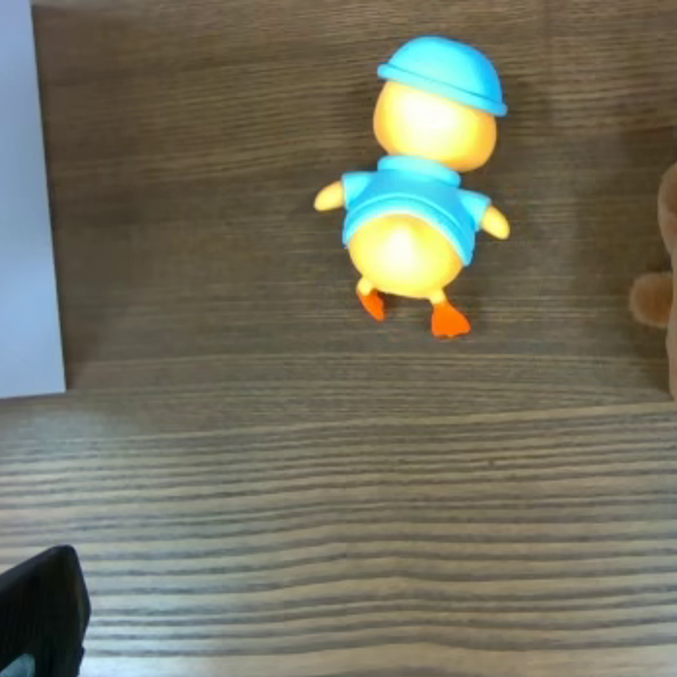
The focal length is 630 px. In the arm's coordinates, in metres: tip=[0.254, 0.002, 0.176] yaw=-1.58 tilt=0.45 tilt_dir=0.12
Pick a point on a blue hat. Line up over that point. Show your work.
Blue hat: at (436, 65)
Where the gripper would land: (430, 434)
Gap right in the image ≈ 0.003 m
Gap up in the image ≈ 0.146 m
Image right, in the arm's axes = (cos(yaw), sin(yaw)) = (cos(-1.58), sin(-1.58)) = (-0.009, -1.000)
Image up, in the arm's axes = (-sin(yaw), cos(yaw)) = (1.000, -0.009)
Move = gap right * image right + gap up * image up = 0.003 * (-0.009, -1.000) + 0.146 * (1.000, -0.009) = (0.146, -0.004) m
New position = tip + move = (0.254, 0.002) + (0.146, -0.004) = (0.400, -0.002) m
Distance to move = sqrt(0.146^2 + (-0.004)^2) = 0.146 m
Already lined up (within 0.02 m)? 0.146 >= 0.02, so no
